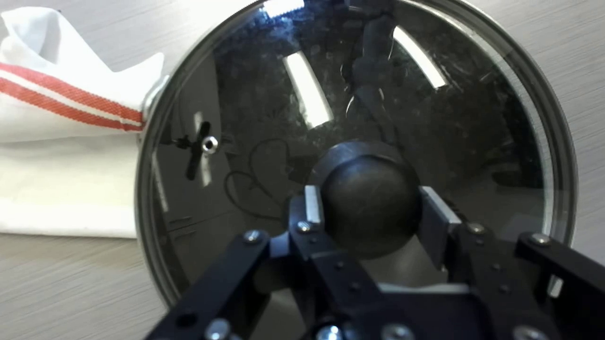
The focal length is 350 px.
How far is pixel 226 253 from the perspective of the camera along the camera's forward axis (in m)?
0.109

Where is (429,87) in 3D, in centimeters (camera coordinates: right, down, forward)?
(6.9, -4.5, 18.8)

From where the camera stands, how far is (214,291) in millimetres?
92

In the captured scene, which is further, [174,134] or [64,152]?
[64,152]

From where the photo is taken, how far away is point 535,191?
0.197m

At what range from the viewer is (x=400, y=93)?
187 mm

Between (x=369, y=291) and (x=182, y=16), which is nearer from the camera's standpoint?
(x=369, y=291)

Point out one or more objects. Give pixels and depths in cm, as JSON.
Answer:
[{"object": "black knob", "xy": [373, 199], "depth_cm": 14.9}]

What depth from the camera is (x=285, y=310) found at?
0.680 ft

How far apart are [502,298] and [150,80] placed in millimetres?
247

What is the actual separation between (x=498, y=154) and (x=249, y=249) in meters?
0.156

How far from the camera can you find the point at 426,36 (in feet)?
0.618

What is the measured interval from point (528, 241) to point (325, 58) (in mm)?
126

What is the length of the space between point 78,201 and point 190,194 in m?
0.150

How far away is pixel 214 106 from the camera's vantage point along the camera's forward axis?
0.624 feet

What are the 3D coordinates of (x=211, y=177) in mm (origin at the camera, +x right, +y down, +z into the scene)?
(-51, 4, 193)

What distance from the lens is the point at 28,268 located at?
11.49 inches

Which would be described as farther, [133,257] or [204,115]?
[133,257]
